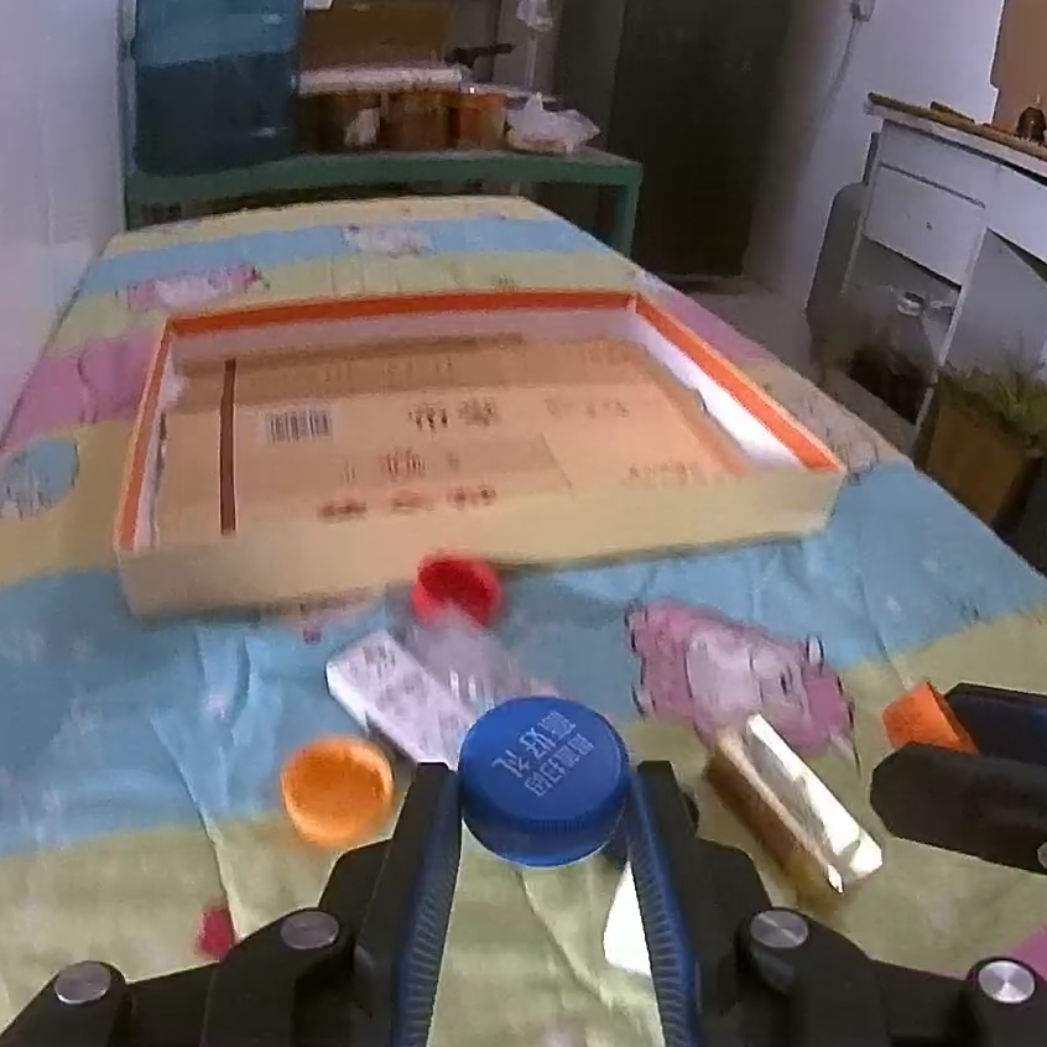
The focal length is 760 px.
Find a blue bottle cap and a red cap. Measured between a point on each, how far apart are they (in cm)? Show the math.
Blue bottle cap: at (543, 777), depth ≈ 12.2 cm
Red cap: at (456, 585), depth ≈ 27.1 cm
Offset across the image ≈ 4.5 cm
Depth offset = 27.1 − 12.2 = 14.9 cm
Distance = √(offset across the image² + depth offset²) = √(4.5² + 14.9²) = 15.6 cm
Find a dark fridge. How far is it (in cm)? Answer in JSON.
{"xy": [680, 45], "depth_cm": 173.6}
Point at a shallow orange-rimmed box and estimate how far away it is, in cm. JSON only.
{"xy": [482, 453], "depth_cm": 34.5}
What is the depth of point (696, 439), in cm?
38.3
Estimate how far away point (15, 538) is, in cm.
26.9
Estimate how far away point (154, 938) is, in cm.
16.0
